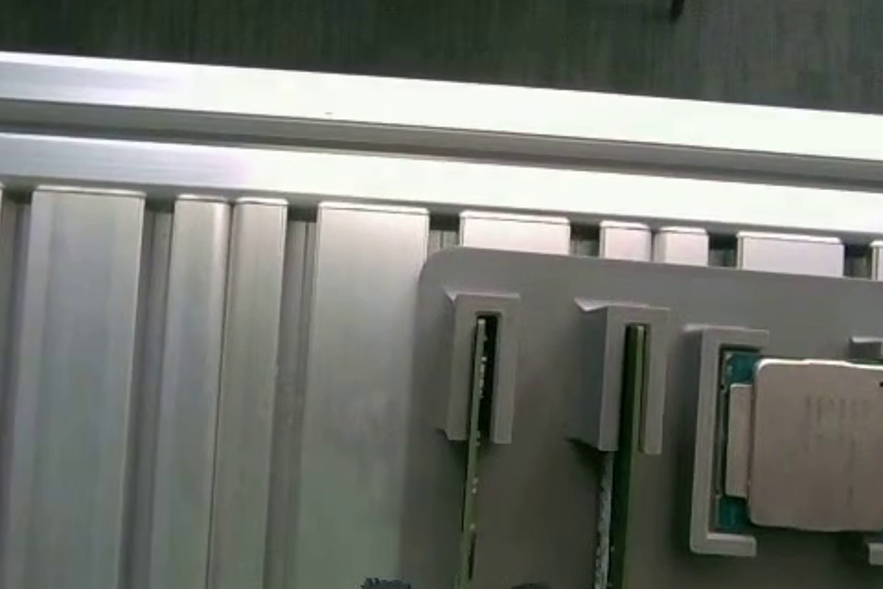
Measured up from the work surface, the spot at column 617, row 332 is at 2.9 centimetres.
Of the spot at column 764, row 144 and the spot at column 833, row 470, the spot at column 833, row 470 is higher.
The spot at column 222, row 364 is 0.0 centimetres above the work surface.
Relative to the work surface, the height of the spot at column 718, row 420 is 1.9 centimetres.
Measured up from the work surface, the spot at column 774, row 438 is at 2.3 centimetres.
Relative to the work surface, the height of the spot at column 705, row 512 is 2.0 centimetres.
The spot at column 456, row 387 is 2.3 centimetres above the work surface.
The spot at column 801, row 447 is 2.3 centimetres above the work surface.
